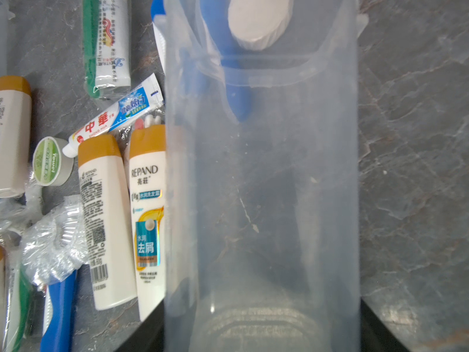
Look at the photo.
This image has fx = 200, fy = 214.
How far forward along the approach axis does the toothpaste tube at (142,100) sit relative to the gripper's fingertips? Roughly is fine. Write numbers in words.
Eleven centimetres

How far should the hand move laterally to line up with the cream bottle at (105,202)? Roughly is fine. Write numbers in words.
Twelve centimetres to the left

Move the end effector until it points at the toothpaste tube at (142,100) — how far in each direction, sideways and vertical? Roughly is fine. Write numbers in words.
Ten centimetres to the left, then seven centimetres up

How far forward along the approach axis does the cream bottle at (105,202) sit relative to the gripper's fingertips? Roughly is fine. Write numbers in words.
Six centimetres

